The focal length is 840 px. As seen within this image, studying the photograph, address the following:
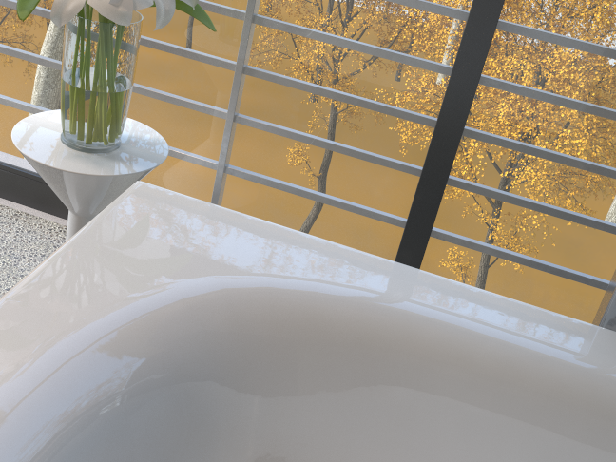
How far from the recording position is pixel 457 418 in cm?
127

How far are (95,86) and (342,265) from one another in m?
0.57

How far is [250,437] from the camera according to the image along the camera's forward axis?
49.0 inches

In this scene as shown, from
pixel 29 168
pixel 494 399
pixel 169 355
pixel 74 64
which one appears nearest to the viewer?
pixel 169 355

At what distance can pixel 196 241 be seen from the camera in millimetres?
1335

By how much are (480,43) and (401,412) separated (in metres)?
0.88

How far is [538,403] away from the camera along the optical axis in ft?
4.10

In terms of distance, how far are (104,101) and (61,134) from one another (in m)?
0.15

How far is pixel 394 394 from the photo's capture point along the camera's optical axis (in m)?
1.28

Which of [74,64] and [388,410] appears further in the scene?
[74,64]

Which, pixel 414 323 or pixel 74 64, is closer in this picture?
pixel 414 323

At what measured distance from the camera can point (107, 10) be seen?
1318 mm

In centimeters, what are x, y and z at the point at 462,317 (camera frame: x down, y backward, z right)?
(13, -131, 23)

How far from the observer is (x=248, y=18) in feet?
17.9

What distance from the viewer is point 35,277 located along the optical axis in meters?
1.16

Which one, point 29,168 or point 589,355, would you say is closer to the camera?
point 589,355

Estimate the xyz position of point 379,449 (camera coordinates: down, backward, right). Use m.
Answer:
(0.32, -1.29, 0.11)

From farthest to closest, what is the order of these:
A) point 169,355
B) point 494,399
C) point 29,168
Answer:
point 29,168
point 494,399
point 169,355

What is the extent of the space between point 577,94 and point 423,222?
29.4m

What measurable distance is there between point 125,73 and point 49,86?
45.5ft

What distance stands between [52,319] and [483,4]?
114 centimetres

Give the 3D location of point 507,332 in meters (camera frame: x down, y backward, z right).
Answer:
(0.15, -1.30, 0.30)

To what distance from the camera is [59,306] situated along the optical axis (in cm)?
111
